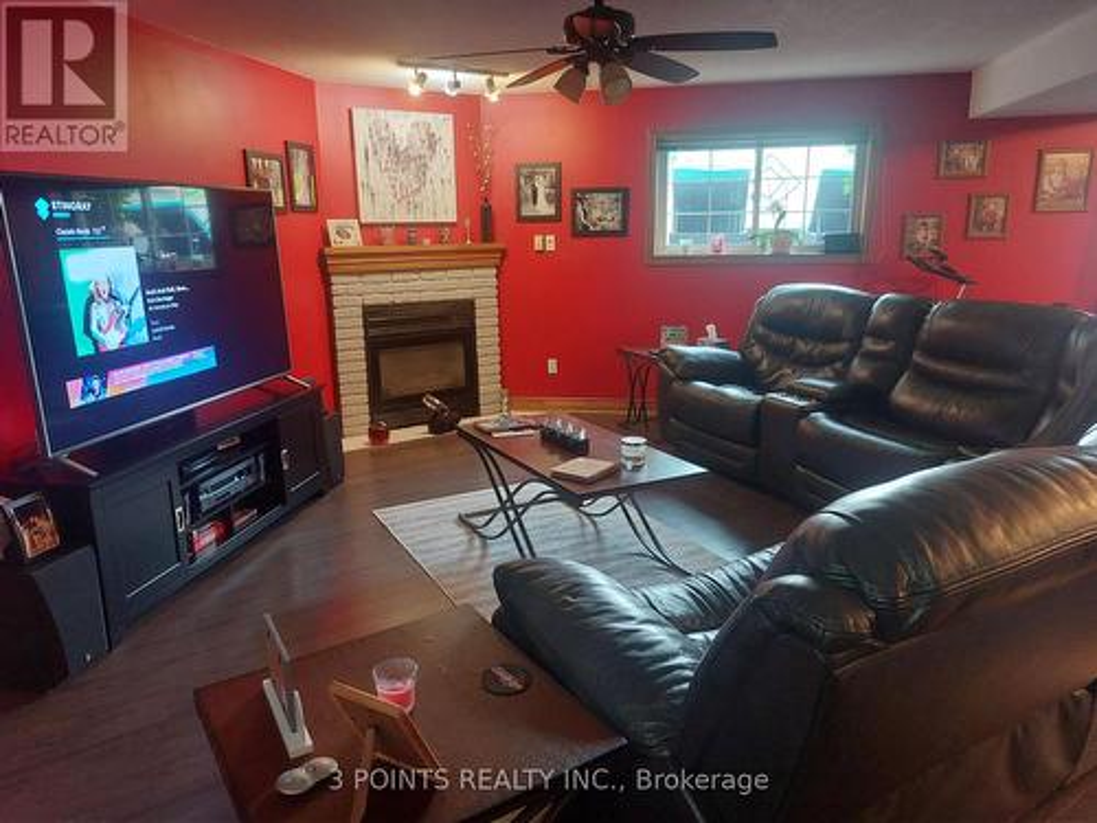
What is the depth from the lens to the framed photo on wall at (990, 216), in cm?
529.7
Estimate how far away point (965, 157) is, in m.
5.22
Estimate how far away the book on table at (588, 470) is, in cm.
272.5
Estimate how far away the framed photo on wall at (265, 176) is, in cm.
429.7
